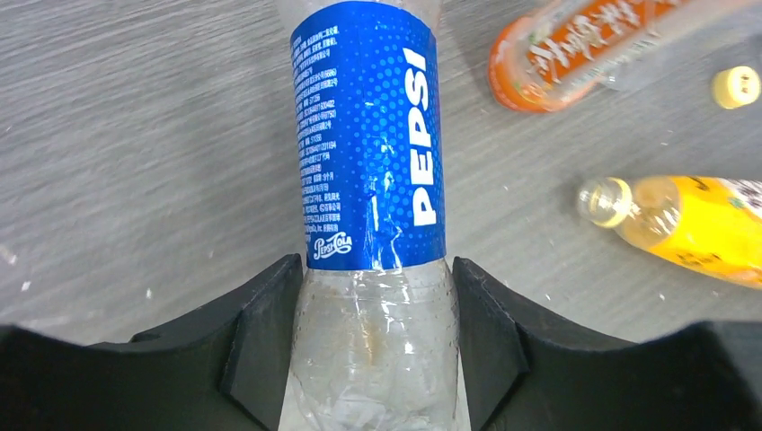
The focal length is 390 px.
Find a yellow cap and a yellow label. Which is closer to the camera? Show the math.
Yellow cap: at (737, 81), depth ≈ 28.9 cm
Yellow label: at (713, 244), depth ≈ 22.8 cm
Comparison: 22.8 < 28.9
Answer: yellow label
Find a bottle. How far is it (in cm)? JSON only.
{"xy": [374, 354], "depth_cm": 11.3}
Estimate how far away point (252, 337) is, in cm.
9.5
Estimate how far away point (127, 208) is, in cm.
20.3
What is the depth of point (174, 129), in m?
0.210
